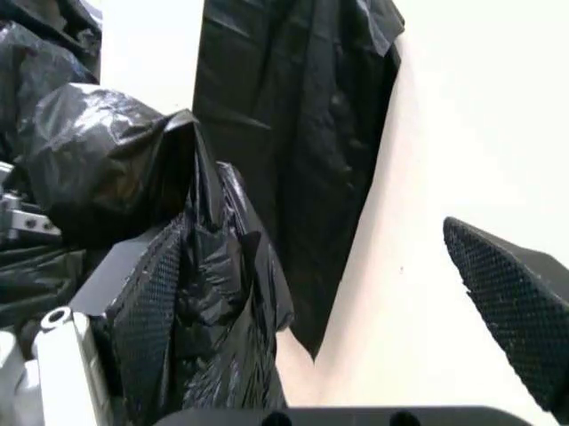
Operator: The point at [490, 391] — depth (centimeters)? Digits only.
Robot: 36.9
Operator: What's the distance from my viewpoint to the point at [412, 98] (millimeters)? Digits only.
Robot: 375
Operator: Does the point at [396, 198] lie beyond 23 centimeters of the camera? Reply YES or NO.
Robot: YES
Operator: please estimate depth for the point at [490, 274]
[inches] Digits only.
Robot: 3.6
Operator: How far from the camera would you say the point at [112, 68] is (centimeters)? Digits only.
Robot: 68.9
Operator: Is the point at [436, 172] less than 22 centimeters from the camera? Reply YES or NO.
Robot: NO
